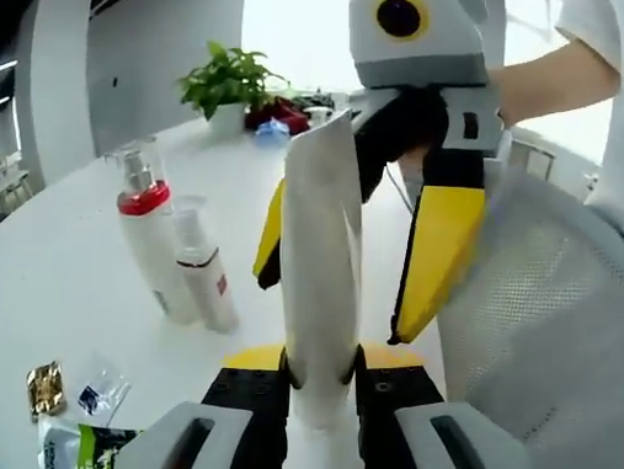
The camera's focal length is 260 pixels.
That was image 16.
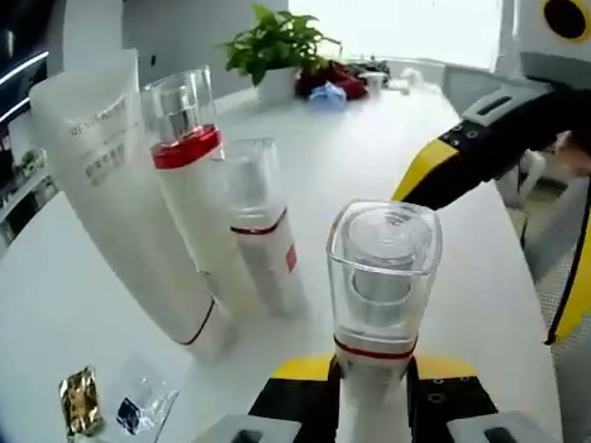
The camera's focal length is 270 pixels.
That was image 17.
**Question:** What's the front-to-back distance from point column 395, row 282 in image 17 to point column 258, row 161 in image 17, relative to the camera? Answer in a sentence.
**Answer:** My estimate is 62 millimetres.

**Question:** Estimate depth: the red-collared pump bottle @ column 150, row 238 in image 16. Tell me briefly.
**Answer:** Roughly 166 millimetres from the viewpoint.

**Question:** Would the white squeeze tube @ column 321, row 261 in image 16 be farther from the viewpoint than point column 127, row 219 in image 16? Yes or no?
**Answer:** No.

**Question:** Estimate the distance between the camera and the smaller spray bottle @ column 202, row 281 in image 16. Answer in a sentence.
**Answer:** The depth is 175 millimetres.

